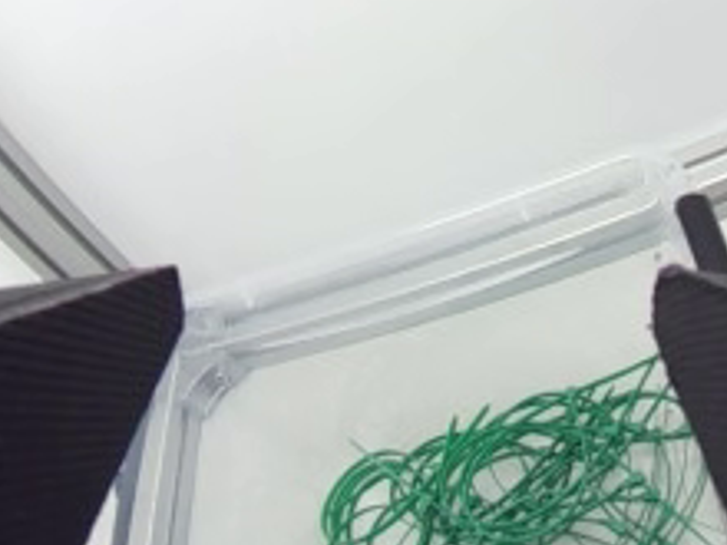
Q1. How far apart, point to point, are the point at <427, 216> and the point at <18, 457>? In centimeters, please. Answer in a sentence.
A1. The Euclidean distance from the point at <427, 216> to the point at <18, 457> measures 45.6 centimetres.

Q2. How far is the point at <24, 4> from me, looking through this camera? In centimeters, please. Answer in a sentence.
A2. The camera sees the point at <24, 4> at a depth of 39.1 centimetres.

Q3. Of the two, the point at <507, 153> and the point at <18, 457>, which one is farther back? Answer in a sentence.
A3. Measured from the camera, the farther of the point at <507, 153> and the point at <18, 457> is the point at <507, 153>.

